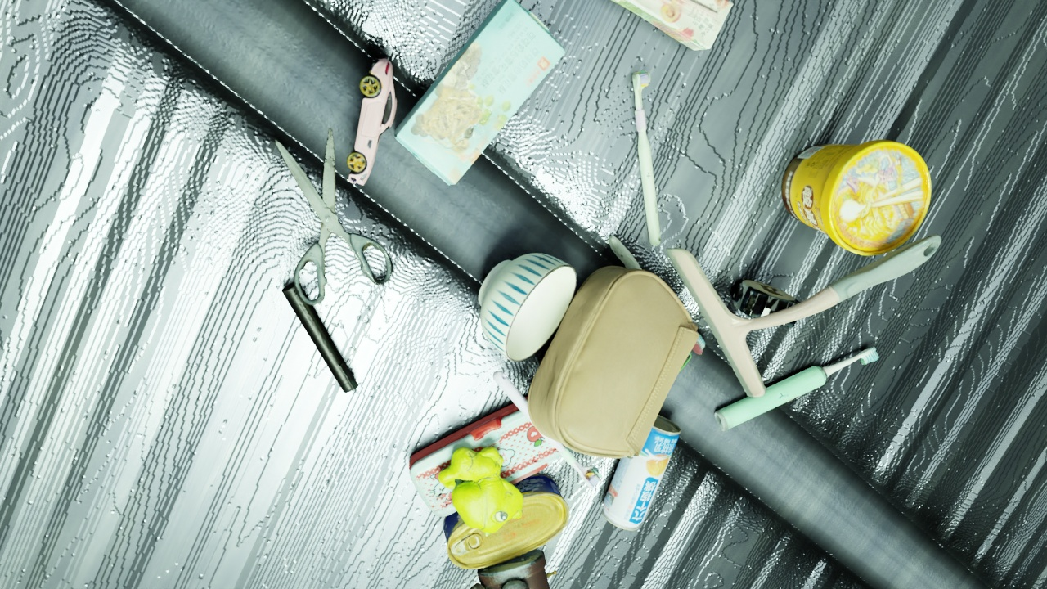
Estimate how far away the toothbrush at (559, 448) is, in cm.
83.2
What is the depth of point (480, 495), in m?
0.809
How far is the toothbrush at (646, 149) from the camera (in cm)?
81.0
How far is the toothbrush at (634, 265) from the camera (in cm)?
86.1
